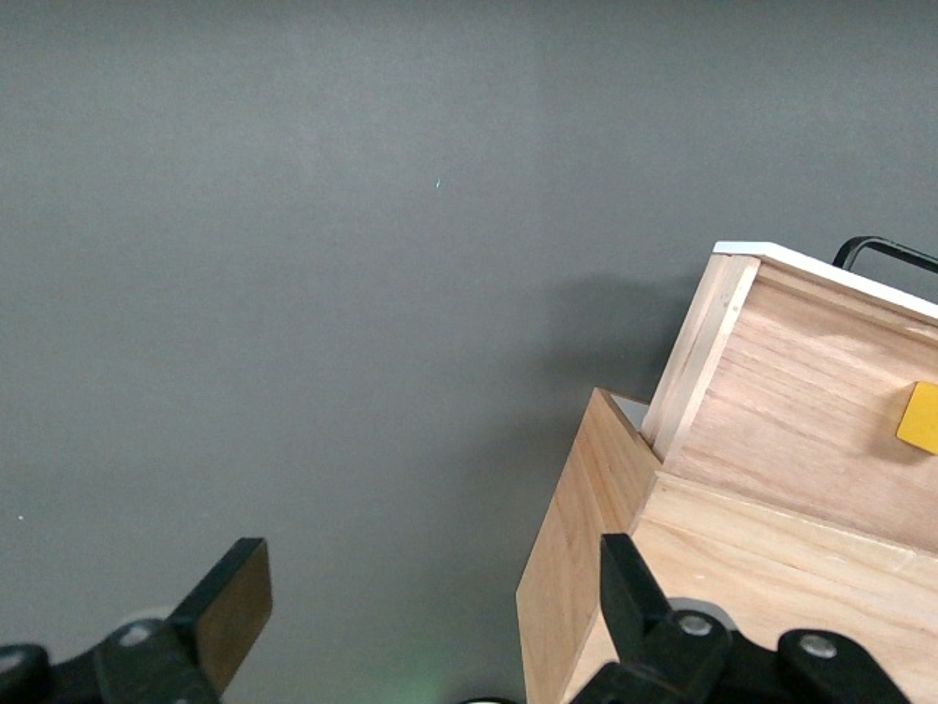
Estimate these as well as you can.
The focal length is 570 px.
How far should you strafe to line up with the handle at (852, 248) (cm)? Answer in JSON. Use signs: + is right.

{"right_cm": 28.1}

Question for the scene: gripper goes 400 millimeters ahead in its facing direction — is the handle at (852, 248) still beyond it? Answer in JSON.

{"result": false}

